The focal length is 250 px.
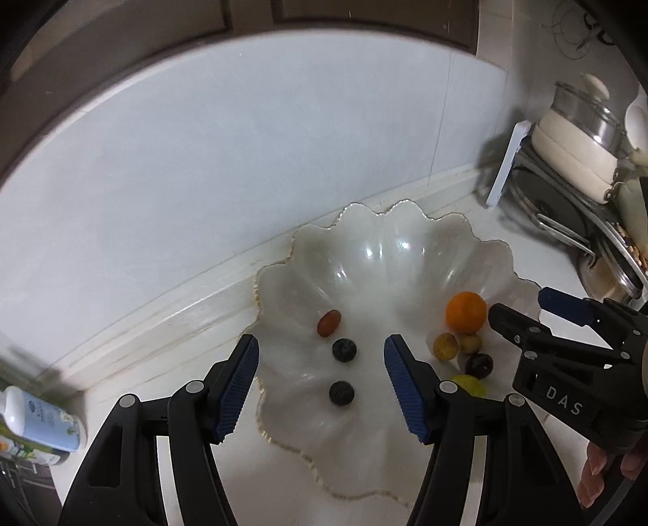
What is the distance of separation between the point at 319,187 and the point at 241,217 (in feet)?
0.262

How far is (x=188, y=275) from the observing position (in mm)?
218

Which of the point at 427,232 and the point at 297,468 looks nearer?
the point at 297,468

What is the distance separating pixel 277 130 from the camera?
0.166 metres

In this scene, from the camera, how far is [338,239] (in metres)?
0.253

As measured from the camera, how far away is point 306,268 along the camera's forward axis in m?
0.239

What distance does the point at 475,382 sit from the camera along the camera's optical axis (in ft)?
0.560

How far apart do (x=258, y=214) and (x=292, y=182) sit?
0.137ft

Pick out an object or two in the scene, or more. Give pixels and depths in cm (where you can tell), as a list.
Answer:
- bottle (41,421)
- wall (243,162): 17.2 cm

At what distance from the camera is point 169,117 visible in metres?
0.115

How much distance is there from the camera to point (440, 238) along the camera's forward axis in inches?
10.08

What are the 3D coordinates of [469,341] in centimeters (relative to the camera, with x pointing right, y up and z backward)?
(14.4, -6.5, -20.6)

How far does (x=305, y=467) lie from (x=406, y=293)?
205 mm

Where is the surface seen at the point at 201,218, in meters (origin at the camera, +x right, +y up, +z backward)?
(-0.099, 0.046, -0.186)

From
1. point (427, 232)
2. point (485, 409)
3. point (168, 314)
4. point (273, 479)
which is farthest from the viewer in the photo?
point (427, 232)

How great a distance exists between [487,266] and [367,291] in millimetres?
139

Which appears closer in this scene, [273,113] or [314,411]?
[273,113]

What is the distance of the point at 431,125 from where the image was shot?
23.9cm
